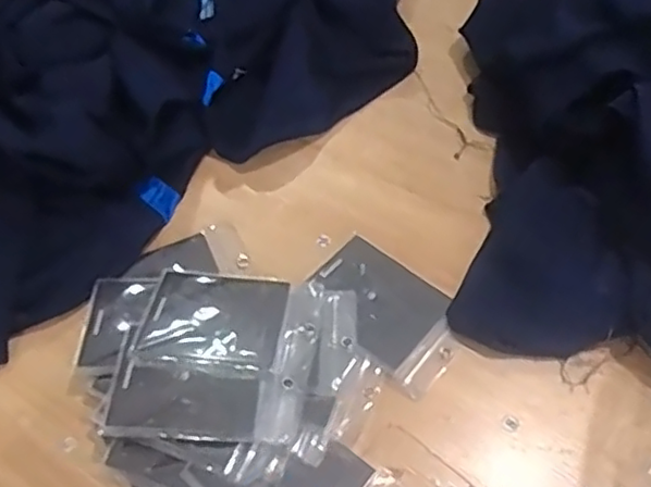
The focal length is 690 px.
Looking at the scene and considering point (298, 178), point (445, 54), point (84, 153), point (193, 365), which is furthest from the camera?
point (445, 54)

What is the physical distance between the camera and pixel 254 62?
60.7 centimetres

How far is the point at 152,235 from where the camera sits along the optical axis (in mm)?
576

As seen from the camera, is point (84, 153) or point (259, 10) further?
point (259, 10)

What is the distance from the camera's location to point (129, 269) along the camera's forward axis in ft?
1.842

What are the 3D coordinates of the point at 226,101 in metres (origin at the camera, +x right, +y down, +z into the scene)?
(-0.087, -0.125, 0.604)

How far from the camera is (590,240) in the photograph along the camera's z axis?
1.680 feet

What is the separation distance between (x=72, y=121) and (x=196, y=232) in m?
0.132

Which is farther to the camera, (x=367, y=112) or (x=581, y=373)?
(x=367, y=112)

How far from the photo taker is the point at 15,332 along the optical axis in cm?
52.7

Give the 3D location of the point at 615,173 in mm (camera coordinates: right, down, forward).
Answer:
(215, -52, 507)

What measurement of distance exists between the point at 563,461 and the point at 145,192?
384 mm

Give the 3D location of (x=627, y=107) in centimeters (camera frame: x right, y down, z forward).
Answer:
(22.5, -10.2, 51.1)

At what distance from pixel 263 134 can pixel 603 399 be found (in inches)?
13.90

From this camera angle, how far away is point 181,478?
0.458m

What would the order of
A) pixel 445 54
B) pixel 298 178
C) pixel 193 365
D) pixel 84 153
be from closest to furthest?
pixel 193 365, pixel 84 153, pixel 298 178, pixel 445 54

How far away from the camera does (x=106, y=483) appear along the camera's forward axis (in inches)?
18.44

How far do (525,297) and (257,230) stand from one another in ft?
0.728

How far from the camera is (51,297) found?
54.4 cm

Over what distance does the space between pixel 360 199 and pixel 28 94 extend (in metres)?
0.278

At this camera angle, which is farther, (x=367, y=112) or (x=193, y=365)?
(x=367, y=112)

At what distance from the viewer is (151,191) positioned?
1.910 ft

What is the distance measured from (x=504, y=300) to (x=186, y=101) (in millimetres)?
306
